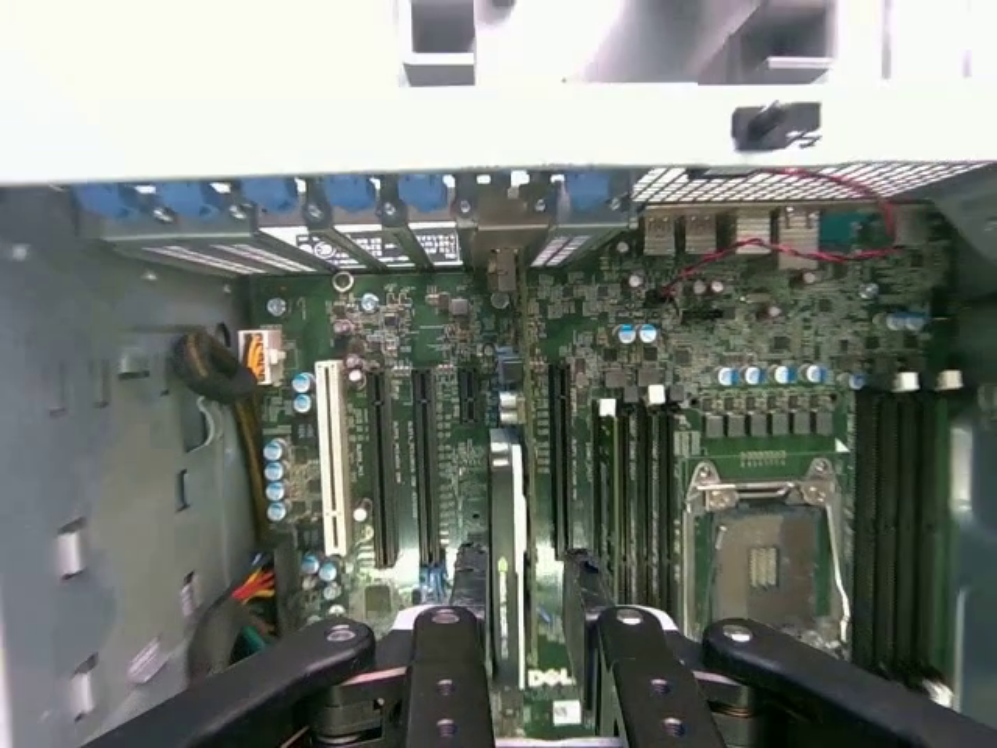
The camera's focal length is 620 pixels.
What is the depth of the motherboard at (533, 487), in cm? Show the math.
Real size: about 31.3 cm
Opposite edges: (275, 528), (938, 423)
Size in the image = sqrt((938 - 275)^2 + (528 - 423)^2) = 671 px
Distance from the camera = focal length * real size / size in the image = 620 * 31.3 / 671 = 28.9 cm
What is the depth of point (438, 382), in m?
0.279
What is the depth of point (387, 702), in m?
0.093
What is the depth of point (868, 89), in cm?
12.7
